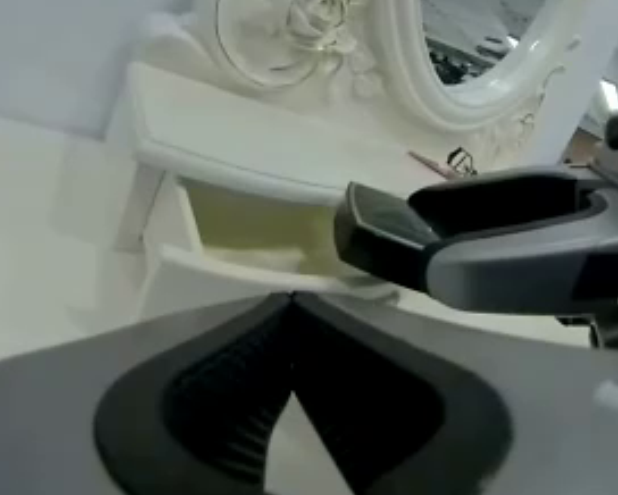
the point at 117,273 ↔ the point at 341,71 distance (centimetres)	26.2
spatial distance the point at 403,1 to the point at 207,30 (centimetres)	18.9
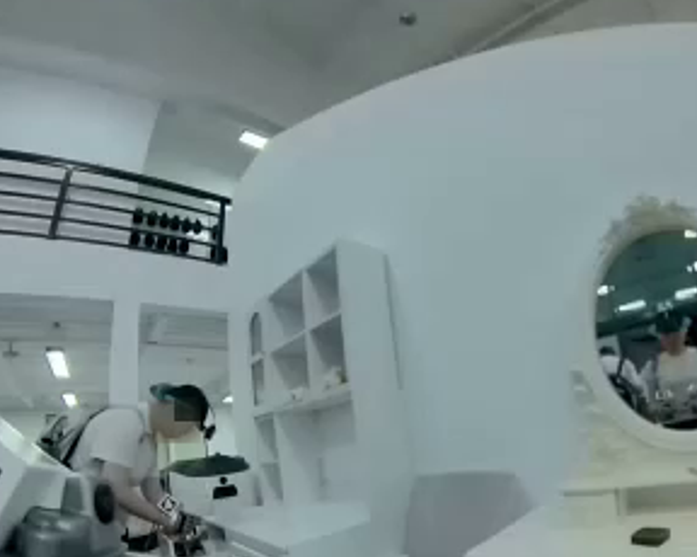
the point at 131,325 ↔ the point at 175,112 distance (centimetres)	337.6
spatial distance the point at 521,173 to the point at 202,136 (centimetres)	496.6
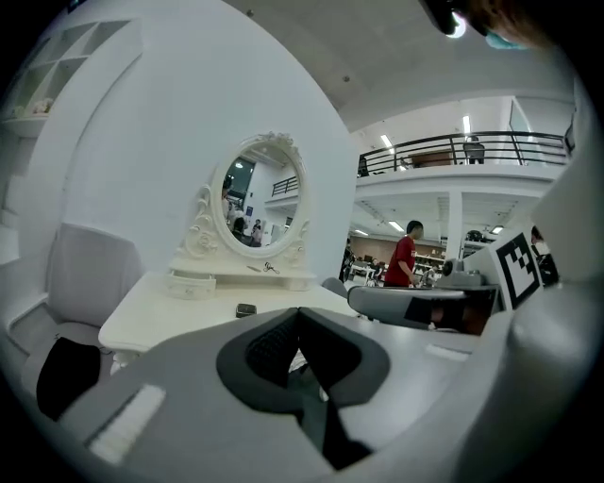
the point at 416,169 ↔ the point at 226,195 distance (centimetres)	331.6
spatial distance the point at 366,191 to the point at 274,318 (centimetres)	403.3
